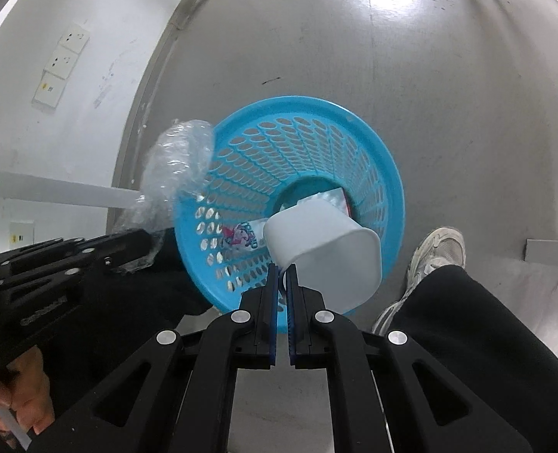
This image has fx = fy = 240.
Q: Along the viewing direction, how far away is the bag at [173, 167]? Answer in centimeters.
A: Close to 15.0 cm.
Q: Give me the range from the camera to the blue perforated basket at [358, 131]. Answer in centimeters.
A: It's 22.1 cm away.
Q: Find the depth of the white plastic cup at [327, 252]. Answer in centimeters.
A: It's roughly 13.1 cm from the lens.
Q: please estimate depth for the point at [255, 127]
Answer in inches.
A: The depth is 11.2 in.
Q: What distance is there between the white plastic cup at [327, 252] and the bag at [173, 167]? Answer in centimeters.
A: Best guess: 11.7 cm.
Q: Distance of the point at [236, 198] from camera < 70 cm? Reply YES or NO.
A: YES
